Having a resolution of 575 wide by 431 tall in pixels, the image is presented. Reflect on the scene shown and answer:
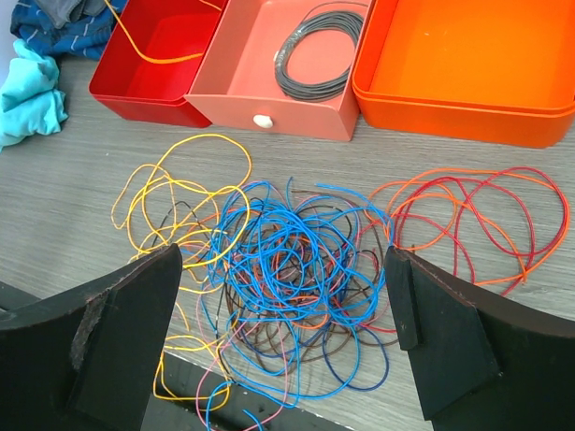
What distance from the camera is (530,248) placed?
0.294 m

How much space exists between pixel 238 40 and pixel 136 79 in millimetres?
188

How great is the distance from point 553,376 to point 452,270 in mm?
273

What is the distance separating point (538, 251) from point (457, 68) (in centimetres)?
19.2

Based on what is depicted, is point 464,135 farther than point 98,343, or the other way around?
point 464,135

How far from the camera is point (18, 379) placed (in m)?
0.063

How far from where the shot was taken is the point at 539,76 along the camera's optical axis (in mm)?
330

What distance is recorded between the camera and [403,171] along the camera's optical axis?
353 mm

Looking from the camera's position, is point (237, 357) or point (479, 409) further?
point (237, 357)

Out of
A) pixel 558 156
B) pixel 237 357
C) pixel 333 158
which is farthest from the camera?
pixel 333 158

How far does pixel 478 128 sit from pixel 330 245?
6.62 inches

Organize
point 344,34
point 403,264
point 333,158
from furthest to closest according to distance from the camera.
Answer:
point 344,34
point 333,158
point 403,264

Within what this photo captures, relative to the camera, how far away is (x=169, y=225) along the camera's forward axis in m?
0.443

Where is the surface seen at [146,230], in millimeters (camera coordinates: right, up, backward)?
(-175, -19, -455)

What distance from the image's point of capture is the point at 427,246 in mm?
324

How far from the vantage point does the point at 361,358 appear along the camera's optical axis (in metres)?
0.318

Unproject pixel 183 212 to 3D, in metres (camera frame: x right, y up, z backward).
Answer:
(-0.125, 0.003, -0.441)

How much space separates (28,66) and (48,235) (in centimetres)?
27.5

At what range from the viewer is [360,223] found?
1.161 feet

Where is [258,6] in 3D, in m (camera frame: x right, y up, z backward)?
(-0.039, 0.279, -0.484)

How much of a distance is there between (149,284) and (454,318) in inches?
3.57

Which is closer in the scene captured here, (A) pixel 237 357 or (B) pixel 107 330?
(B) pixel 107 330

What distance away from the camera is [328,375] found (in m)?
0.324
